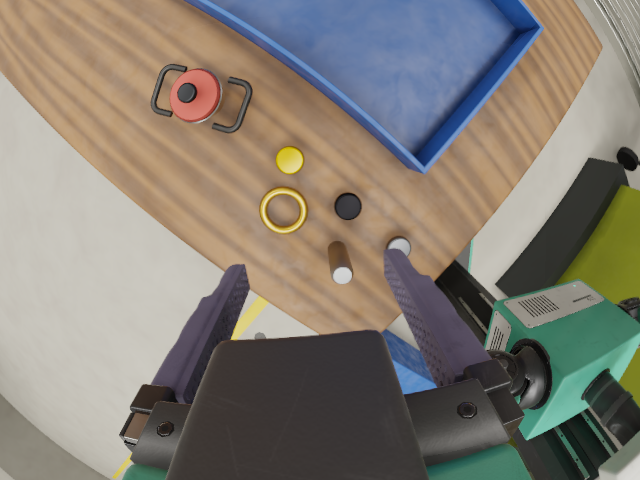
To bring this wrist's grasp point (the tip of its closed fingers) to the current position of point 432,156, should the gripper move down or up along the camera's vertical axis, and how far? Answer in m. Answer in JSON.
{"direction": "up", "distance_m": 0.131}

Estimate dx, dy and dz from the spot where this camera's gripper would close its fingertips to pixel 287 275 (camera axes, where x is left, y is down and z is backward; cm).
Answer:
(5.3, 4.4, -32.3)

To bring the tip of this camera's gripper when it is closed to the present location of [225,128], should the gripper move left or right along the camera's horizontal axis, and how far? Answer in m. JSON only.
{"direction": "left", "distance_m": 0.127}

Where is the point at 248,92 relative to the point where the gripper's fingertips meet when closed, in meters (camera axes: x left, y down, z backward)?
(0.094, -0.216, -0.177)

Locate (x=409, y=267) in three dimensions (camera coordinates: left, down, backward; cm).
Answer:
(-4.5, 1.4, -13.8)

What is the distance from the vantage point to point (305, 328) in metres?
1.47

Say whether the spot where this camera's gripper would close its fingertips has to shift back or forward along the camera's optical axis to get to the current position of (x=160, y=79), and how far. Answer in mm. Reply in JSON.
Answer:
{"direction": "forward", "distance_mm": 161}

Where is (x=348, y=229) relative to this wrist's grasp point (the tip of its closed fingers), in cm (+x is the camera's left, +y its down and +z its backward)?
(-4.9, -3.4, -29.8)

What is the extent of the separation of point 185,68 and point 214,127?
105 mm

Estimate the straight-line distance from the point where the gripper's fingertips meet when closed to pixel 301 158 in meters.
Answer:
0.27

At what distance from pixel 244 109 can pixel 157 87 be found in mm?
144

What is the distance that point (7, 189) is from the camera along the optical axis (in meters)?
1.11

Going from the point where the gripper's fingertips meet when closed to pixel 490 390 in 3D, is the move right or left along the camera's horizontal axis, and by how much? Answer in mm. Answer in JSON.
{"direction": "right", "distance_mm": 49}

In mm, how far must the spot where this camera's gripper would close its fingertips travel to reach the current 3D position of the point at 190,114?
304

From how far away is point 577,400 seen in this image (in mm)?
275

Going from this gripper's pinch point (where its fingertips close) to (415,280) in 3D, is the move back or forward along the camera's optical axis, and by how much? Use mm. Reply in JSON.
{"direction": "back", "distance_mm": 44}

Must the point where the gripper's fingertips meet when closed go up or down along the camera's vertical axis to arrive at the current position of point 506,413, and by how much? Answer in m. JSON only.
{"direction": "down", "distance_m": 0.027}

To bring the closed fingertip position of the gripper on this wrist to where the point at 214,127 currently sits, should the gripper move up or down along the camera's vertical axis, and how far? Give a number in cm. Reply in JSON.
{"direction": "up", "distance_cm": 17.4}

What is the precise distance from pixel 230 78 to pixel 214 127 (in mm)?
73

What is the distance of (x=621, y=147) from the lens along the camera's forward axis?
1078 mm
